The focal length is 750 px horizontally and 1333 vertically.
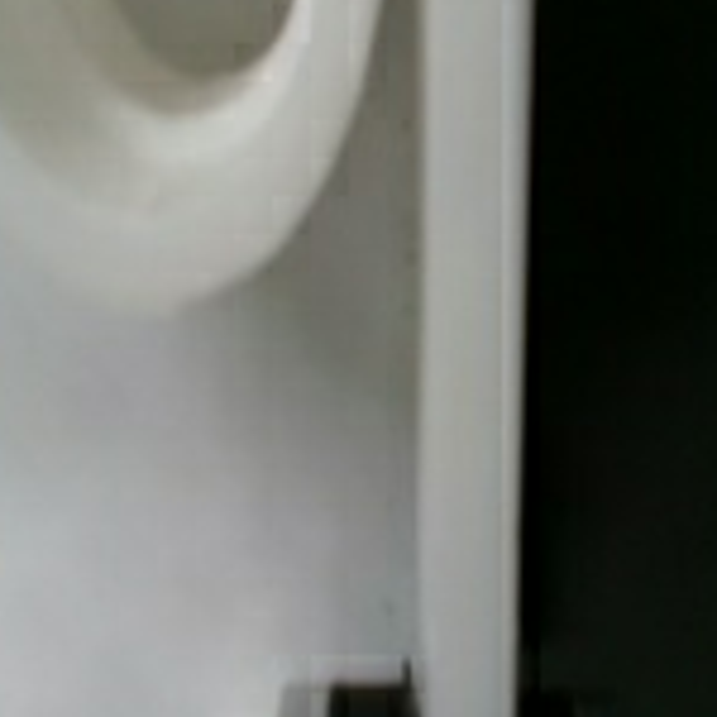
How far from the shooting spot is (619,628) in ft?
0.316

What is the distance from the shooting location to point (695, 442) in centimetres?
9.1

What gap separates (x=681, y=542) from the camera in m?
0.094

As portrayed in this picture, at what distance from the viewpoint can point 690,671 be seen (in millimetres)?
97
